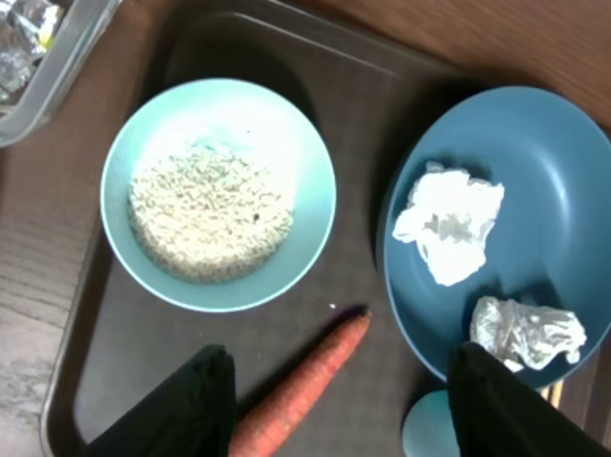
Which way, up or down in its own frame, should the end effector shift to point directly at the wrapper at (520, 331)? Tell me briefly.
The gripper should go down.
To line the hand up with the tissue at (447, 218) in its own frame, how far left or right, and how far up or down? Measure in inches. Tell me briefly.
Go 2.8 inches right and 3.6 inches down.
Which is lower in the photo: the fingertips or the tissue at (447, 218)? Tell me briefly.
In the photo, the fingertips appear lower than the tissue at (447, 218).
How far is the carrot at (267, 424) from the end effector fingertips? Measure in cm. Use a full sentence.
The gap from the gripper tips to the carrot at (267, 424) is around 22.9 centimeters.
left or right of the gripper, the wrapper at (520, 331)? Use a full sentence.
Relative to my fingers, the wrapper at (520, 331) is on my right.
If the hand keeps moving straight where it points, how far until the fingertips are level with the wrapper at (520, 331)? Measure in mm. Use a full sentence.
The axial distance from the jaws to the wrapper at (520, 331) is 194 millimeters.
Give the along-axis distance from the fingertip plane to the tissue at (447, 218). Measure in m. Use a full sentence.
Counting only the direction the gripper points, the tissue at (447, 218) is ahead of the jaw tips by 0.220 meters.
